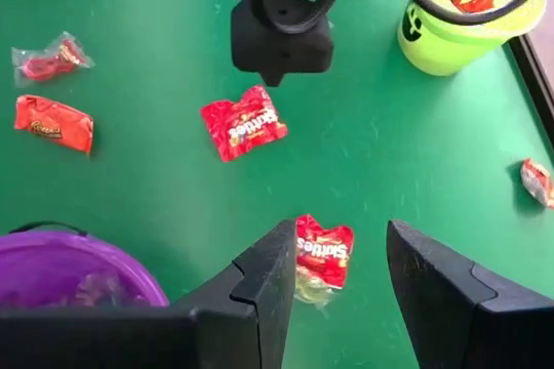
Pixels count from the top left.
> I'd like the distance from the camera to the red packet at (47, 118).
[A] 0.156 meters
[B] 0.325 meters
B
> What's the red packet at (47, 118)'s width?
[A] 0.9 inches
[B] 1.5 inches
B
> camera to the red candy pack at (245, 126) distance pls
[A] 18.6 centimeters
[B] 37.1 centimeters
B
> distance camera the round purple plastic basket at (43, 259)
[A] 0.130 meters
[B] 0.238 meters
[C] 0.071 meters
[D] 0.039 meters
B
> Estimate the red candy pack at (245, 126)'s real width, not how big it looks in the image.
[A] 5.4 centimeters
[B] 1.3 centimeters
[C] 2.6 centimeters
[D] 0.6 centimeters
A
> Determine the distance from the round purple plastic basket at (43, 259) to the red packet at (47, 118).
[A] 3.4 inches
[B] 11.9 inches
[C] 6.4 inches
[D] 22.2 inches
C
